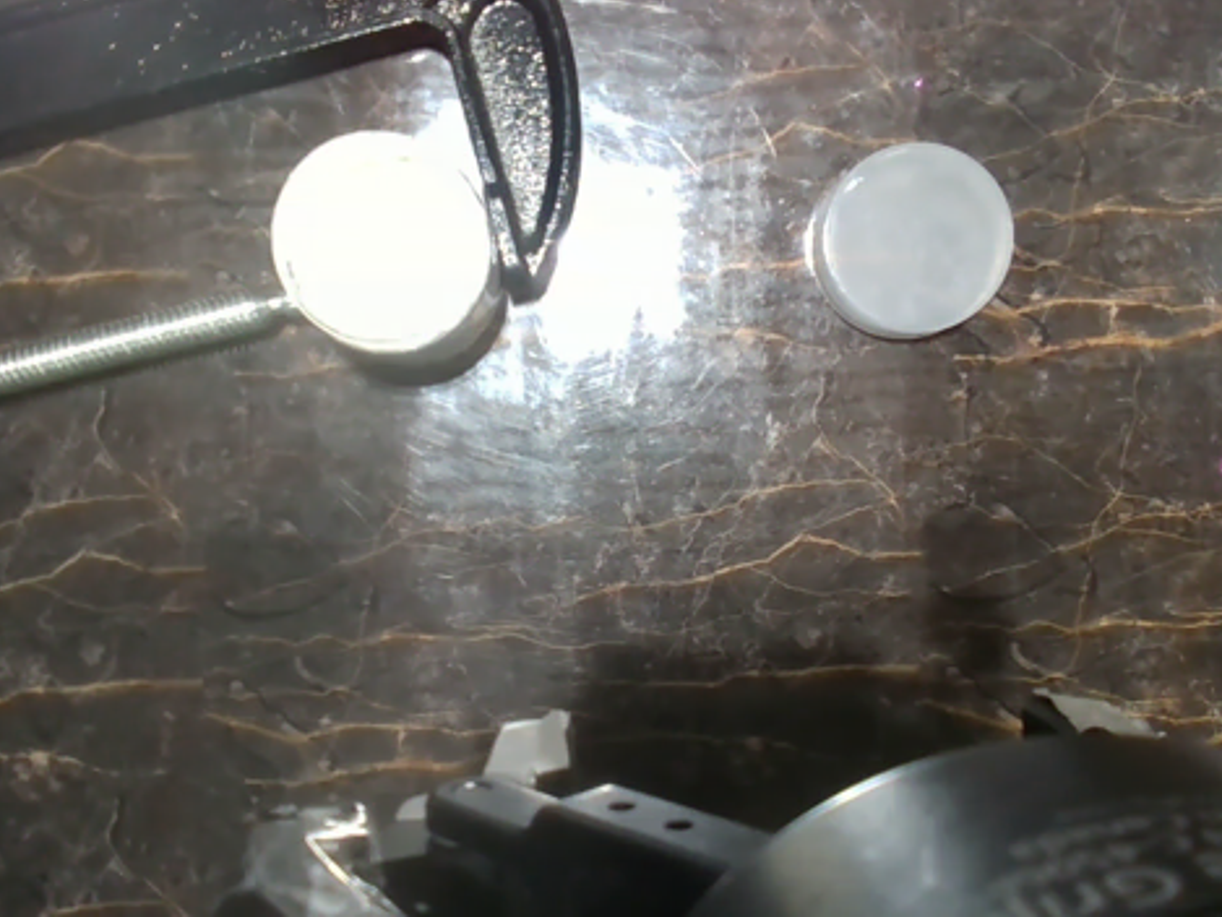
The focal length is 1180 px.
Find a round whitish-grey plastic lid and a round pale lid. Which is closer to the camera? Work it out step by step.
Round whitish-grey plastic lid: at (913, 225), depth ≈ 40.7 cm
Round pale lid: at (386, 264), depth ≈ 35.1 cm
Compare the depths: 35.1 < 40.7
Closer to the camera: round pale lid
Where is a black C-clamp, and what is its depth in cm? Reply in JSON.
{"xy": [126, 53], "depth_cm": 41.1}
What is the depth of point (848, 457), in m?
0.424
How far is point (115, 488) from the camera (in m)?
0.425
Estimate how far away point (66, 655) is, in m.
0.426
